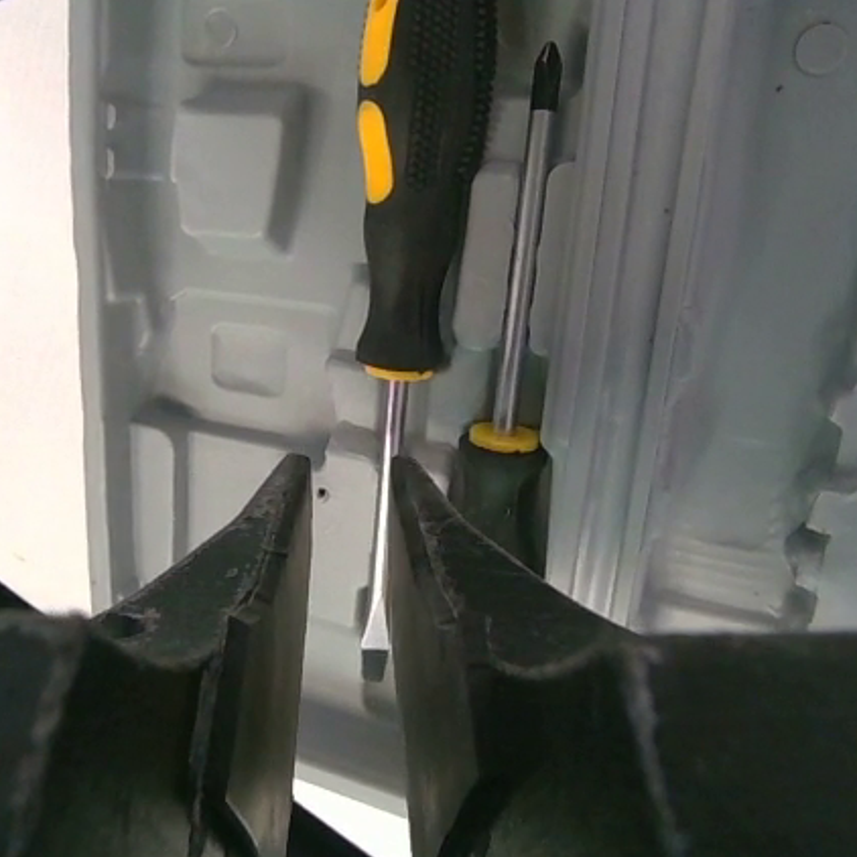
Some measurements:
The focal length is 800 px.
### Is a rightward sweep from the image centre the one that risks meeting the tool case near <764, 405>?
Yes

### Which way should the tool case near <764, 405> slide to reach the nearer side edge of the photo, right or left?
Right

